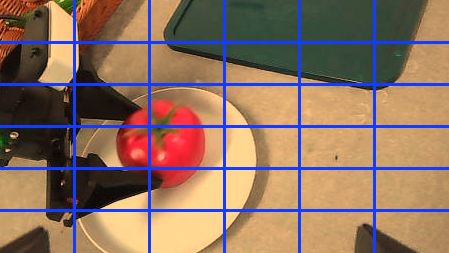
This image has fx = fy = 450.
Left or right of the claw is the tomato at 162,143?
left

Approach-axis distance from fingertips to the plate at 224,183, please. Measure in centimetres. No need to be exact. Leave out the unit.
27

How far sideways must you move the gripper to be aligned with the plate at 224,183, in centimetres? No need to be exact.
right: 2

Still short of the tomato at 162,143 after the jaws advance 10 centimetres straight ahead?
Yes

